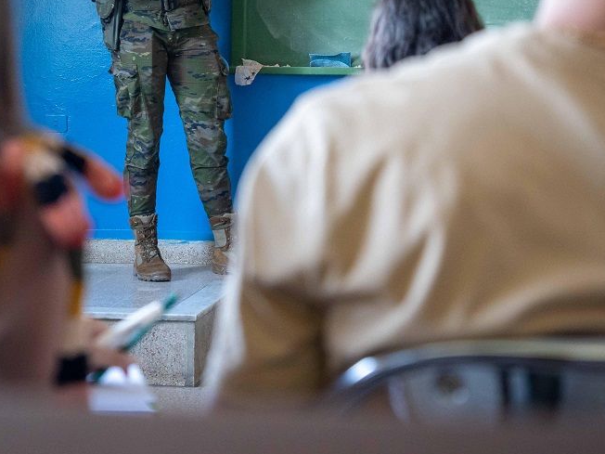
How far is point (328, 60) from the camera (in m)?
4.41
